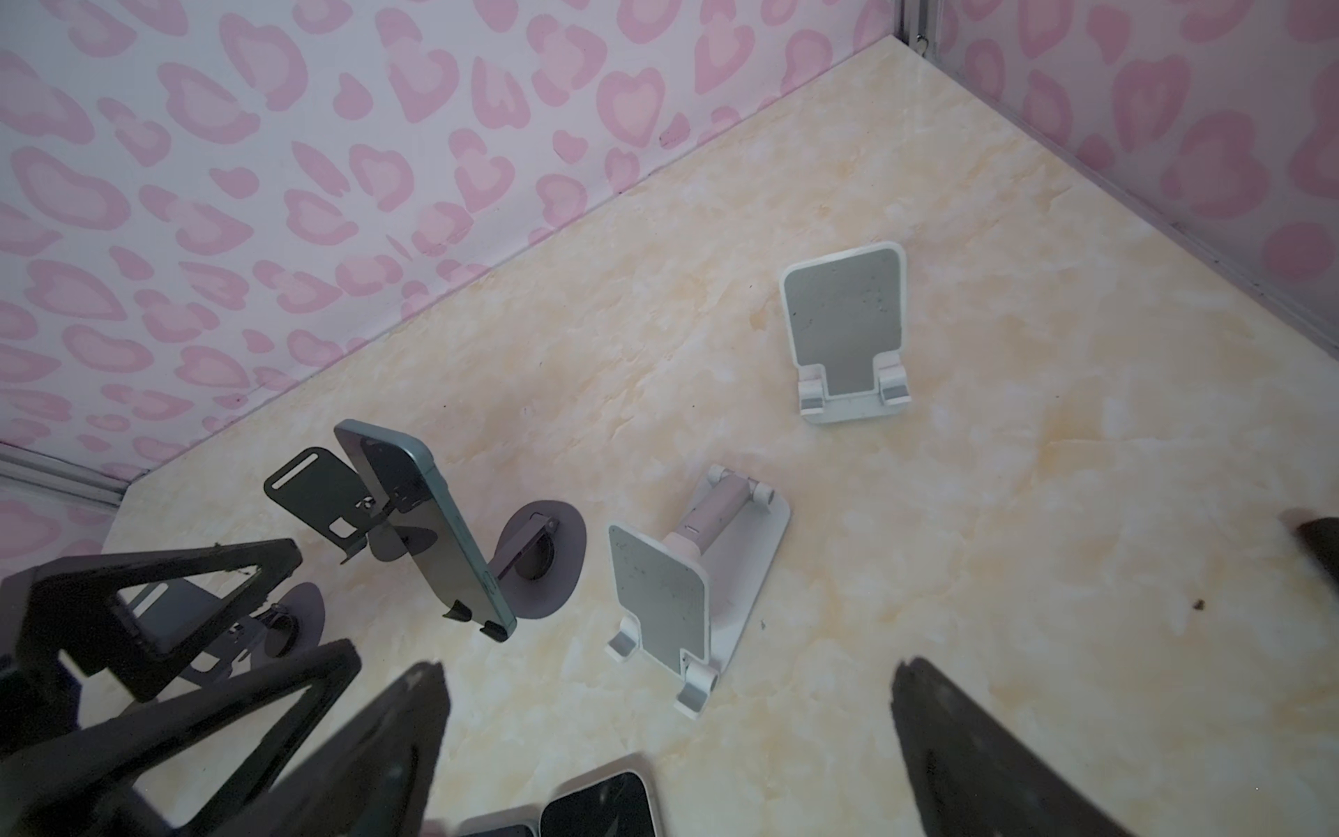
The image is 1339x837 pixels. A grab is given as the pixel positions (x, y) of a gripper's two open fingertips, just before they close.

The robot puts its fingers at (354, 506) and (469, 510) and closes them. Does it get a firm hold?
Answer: No

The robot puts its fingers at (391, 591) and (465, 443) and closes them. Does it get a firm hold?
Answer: Yes

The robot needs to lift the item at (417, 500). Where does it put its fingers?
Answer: [[374, 568], [404, 412]]

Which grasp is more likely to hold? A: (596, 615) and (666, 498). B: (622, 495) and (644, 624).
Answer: A

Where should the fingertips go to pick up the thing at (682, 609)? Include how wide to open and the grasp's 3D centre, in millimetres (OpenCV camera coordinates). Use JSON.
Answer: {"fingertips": [[648, 704], [718, 539]], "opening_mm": 81, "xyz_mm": [10, 93, 236]}

